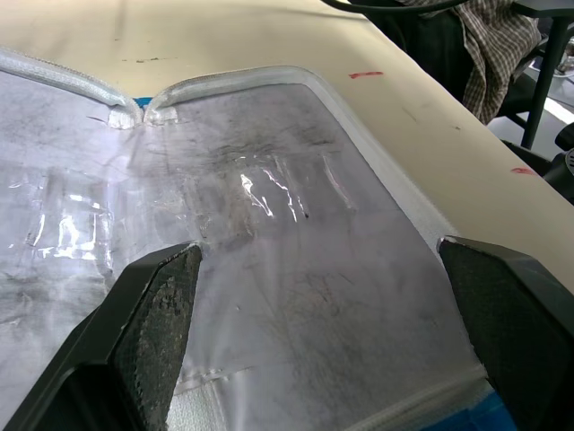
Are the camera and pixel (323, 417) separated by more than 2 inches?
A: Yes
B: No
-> A
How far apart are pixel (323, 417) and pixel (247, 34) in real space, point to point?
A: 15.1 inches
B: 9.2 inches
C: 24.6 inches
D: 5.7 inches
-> B
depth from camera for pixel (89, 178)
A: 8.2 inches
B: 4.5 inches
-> B
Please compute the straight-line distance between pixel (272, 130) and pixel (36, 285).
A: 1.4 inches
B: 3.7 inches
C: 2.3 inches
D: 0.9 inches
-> B
